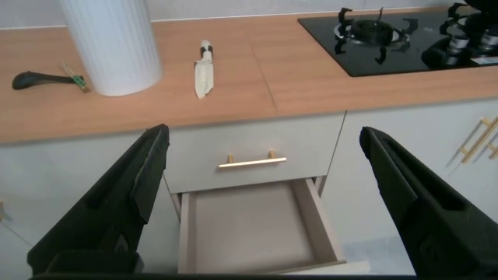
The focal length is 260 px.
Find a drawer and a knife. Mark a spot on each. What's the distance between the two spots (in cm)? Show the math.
Drawer: pixel (257, 229), depth ≈ 61.2 cm
Knife: pixel (205, 70), depth ≈ 48.6 cm
Gap in the image plane ≈ 36.0 cm
Depth gap = 61.2 − 48.6 = 12.6 cm
Distance = √(gap in the image plane² + depth gap²) = √(36.0² + 12.6²) = 38.1 cm
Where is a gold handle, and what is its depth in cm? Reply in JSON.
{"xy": [272, 159], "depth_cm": 47.0}
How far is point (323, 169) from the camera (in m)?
0.533
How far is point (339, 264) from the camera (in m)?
0.433
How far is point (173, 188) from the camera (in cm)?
52.0
